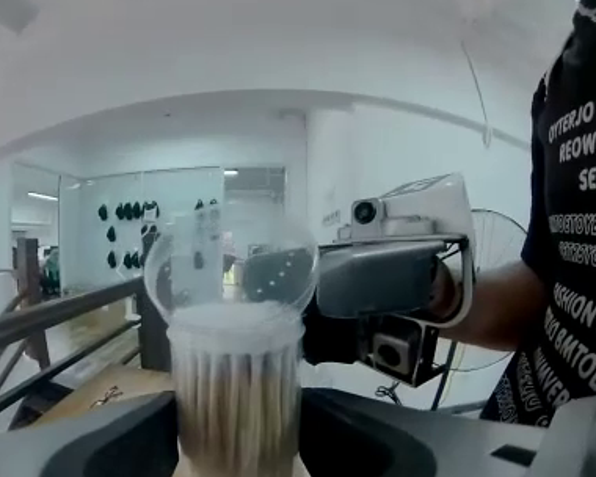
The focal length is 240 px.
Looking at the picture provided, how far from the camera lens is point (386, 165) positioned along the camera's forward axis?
1.489 meters

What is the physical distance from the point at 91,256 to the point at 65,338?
4.659ft

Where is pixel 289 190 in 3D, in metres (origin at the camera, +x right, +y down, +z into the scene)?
(-0.109, -0.670, 3.370)

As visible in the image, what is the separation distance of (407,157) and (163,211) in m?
3.052

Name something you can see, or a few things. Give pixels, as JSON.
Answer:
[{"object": "cotton swab container", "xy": [237, 405]}]

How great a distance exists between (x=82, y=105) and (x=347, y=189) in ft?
6.543

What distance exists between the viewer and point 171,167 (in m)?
3.144

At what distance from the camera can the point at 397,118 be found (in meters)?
1.509

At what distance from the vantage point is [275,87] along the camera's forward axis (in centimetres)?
135.6

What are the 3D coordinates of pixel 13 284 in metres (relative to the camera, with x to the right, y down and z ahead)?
(-2.432, 0.298, 1.106)

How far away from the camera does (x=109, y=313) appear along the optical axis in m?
2.387

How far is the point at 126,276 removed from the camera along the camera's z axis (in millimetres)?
2940

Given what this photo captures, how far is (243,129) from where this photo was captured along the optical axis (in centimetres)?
331.4

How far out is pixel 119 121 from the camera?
140.0 centimetres

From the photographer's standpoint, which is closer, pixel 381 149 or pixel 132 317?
pixel 132 317

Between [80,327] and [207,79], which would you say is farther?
[80,327]

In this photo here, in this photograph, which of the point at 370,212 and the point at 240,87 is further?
the point at 240,87

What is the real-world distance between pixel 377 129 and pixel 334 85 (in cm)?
36.6
